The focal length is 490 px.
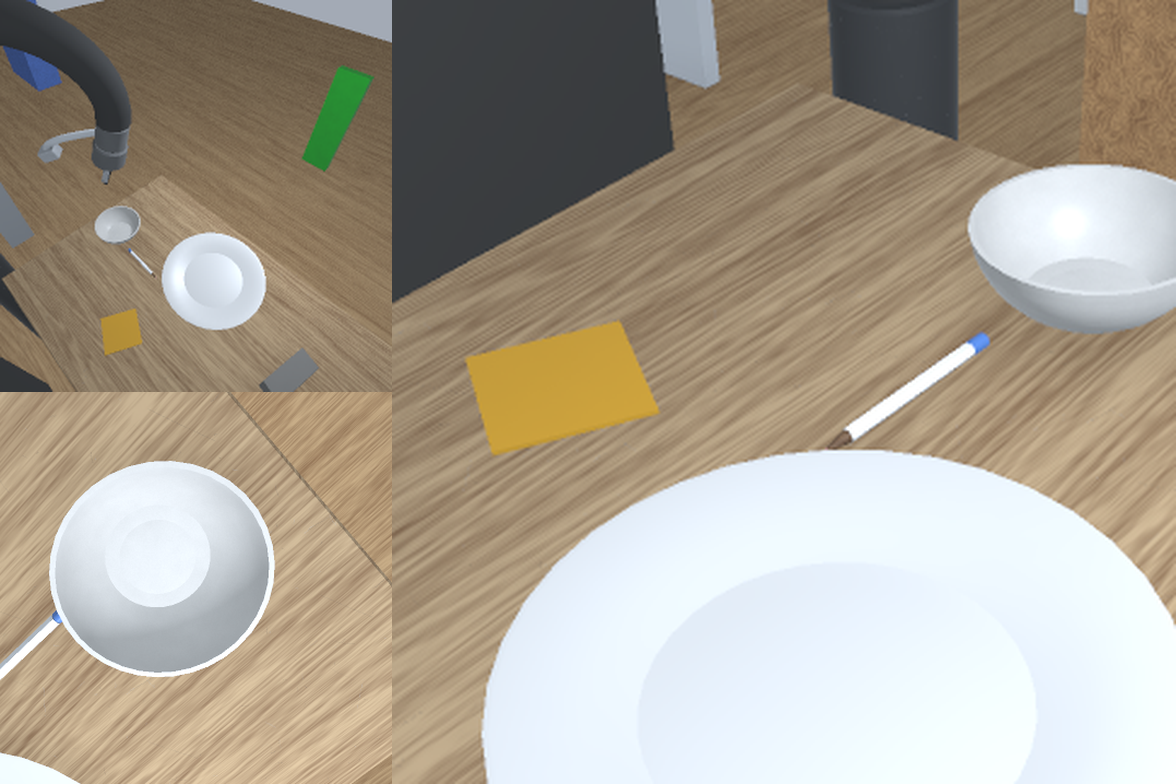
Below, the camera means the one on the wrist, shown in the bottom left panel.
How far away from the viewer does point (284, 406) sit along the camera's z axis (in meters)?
1.03

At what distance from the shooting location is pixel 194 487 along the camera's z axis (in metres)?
0.27

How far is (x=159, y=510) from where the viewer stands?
0.29m

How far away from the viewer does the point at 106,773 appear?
0.35 metres

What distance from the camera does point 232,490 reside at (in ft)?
0.83

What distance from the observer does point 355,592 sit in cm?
33.2

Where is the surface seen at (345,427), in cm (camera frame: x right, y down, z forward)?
(30.5, -32.9, 106.6)

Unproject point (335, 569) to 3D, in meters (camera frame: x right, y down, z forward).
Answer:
(0.088, -0.011, 0.324)

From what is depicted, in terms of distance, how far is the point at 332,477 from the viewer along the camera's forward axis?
109.7 centimetres

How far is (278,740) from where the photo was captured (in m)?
0.36

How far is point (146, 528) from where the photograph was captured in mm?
293
